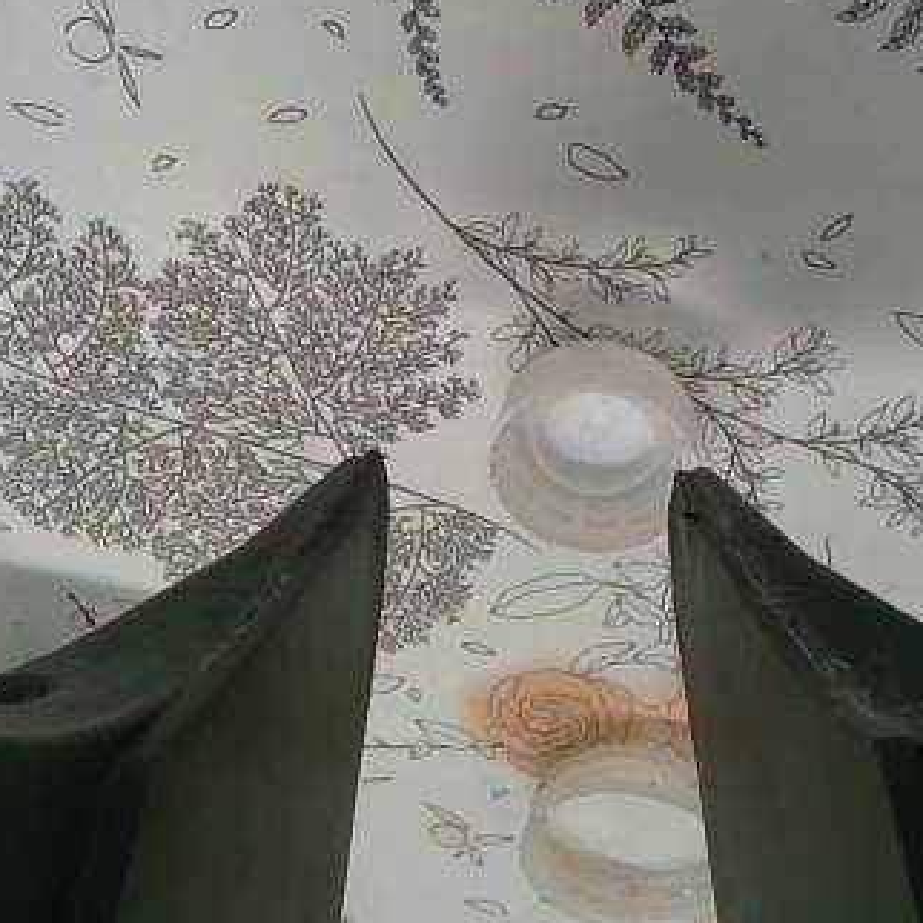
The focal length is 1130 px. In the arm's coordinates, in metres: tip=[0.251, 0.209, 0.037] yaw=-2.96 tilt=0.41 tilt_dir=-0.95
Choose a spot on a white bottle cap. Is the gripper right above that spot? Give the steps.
White bottle cap: pixel (594, 437)
Spot straight below the gripper: (553, 406)
Error right in the image ≈ 0.006 m
Error up in the image ≈ -0.006 m
Image right, in the arm's axes = (cos(yaw), sin(yaw)) = (cos(-2.96), sin(-2.96)) = (-0.984, -0.181)
Image up, in the arm's axes = (-sin(yaw), cos(yaw)) = (0.181, -0.984)
Move = error right · image right + error up · image up = 0.006 · (-0.984, -0.181) + (-0.006) · (0.181, -0.984) = (-0.007, 0.005) m
Target = tip + move = (0.251, 0.209) + (-0.007, 0.005) = (0.244, 0.214) m
Length of the move = √((-0.007)² + 0.005²) = 0.009 m
Lined up (within 0.02 m)? 0.009 < 0.02, so yes
